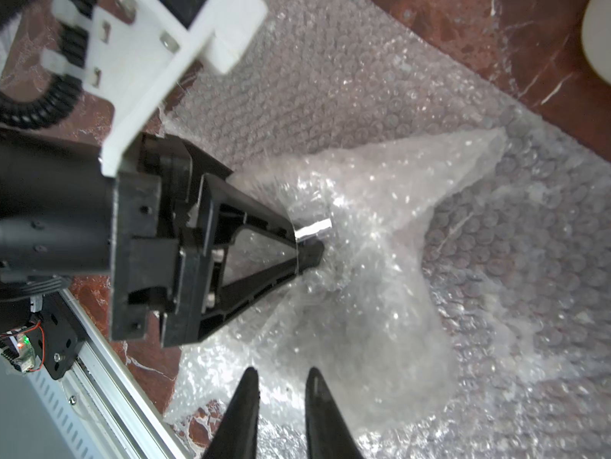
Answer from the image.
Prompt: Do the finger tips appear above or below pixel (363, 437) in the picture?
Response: Above.

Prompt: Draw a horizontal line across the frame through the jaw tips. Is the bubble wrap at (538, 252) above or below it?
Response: Above.

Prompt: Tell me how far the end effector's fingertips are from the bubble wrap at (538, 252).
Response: Approximately 173 mm.

